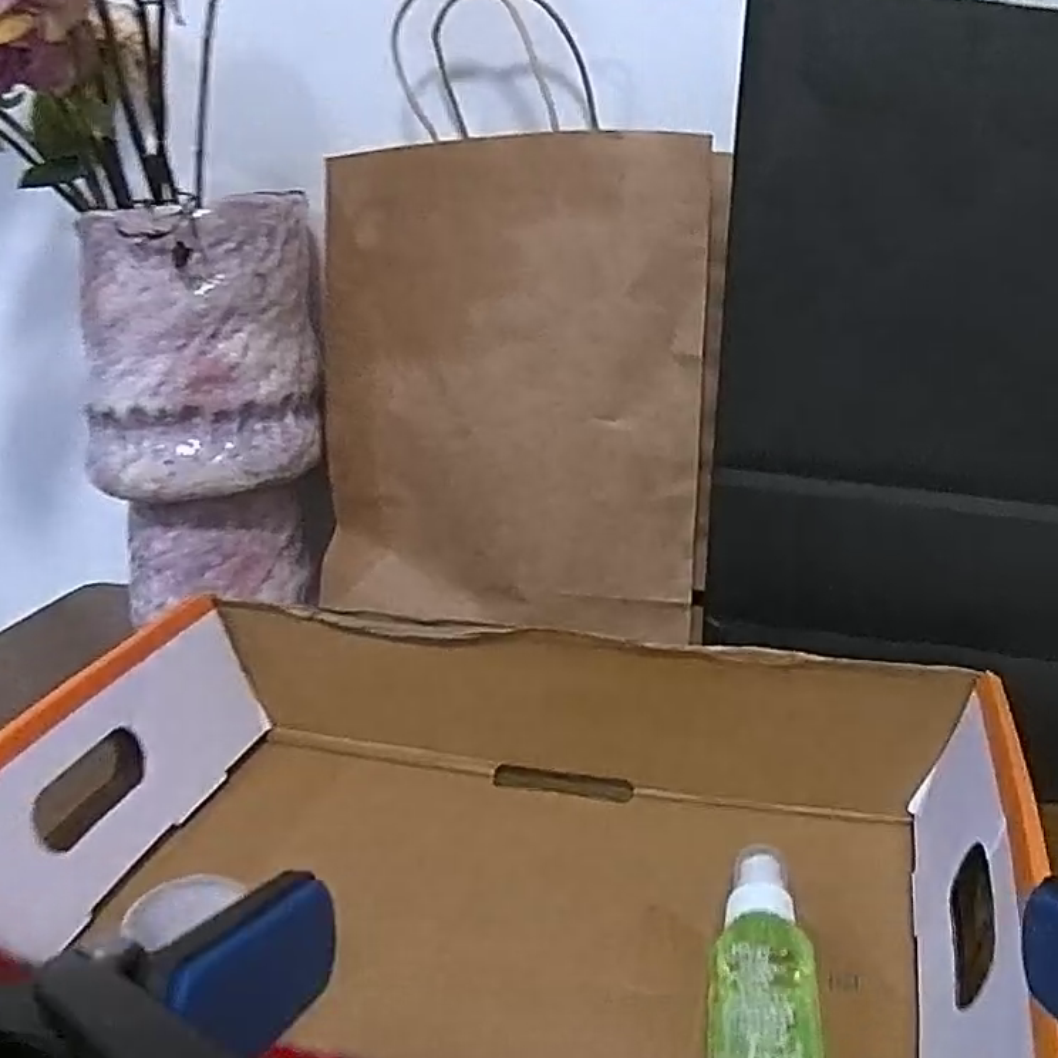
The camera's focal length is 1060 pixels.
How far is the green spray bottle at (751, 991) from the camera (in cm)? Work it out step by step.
True size ≈ 3.2 cm
Endpoints: (707, 991), (819, 991)
Apparent size = 819 − 707 = 112 px
Depth = focal length × true size ÷ apparent size = 1060 × 3.2 ÷ 112 = 30.3 cm
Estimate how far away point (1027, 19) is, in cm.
34.3
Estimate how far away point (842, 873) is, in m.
0.39
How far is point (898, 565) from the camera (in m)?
0.43
